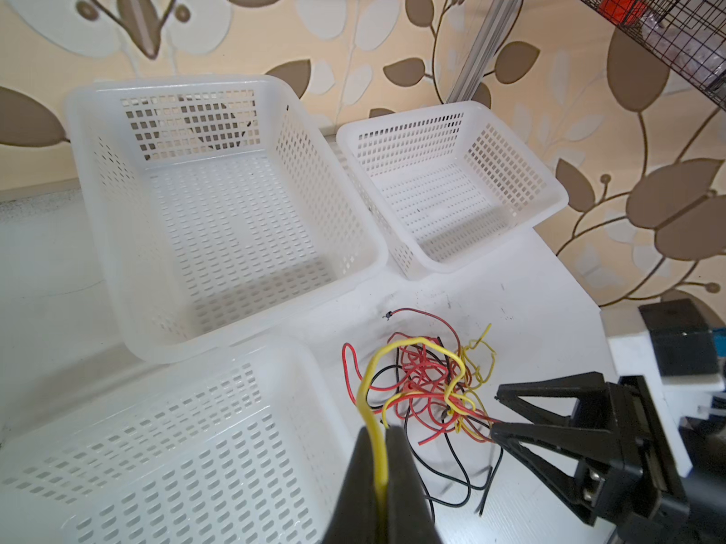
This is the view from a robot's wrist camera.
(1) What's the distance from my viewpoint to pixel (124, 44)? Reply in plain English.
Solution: It's roughly 36.9 cm from the lens.
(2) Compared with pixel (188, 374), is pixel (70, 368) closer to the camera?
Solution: no
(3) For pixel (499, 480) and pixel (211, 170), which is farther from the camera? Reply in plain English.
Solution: Pixel (211, 170) sits farther back.
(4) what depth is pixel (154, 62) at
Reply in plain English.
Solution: The camera is 39.6 cm from pixel (154, 62).
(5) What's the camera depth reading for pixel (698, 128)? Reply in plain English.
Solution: It's roughly 41.3 cm from the lens.
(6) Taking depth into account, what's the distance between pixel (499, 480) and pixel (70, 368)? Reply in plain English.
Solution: Close to 49.4 cm.
